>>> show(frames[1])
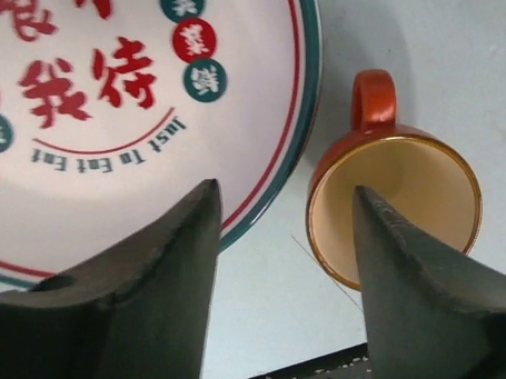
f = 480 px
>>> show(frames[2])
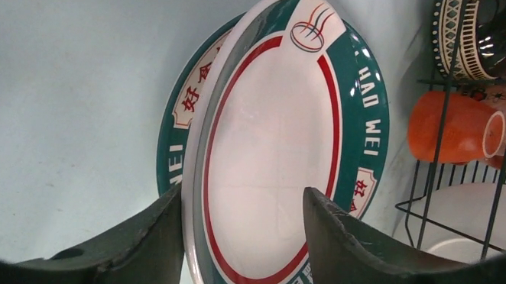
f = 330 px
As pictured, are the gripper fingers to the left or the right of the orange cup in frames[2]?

left

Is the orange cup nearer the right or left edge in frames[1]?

right

